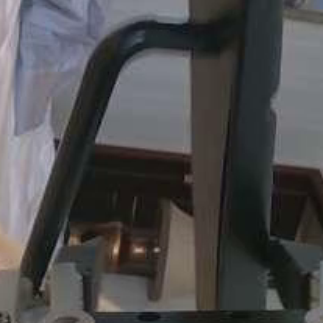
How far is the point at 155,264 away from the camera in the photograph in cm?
269.5

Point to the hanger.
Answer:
(229, 96)

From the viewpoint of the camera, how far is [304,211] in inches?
152.26

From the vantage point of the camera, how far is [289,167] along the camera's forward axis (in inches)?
155.52

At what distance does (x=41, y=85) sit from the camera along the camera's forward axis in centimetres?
96.3

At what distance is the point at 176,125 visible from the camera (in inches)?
151.05

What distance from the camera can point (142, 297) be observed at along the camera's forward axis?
2.771 m

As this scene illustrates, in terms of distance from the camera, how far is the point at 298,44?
3.567 m

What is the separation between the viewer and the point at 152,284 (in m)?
2.782
